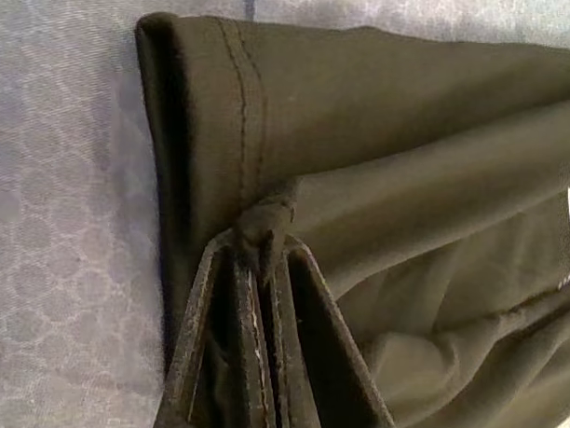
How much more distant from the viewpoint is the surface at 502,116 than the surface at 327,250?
0.088 m
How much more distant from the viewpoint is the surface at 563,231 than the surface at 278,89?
0.189 m
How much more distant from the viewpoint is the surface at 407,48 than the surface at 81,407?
0.077 m
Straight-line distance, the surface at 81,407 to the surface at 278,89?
0.096 m
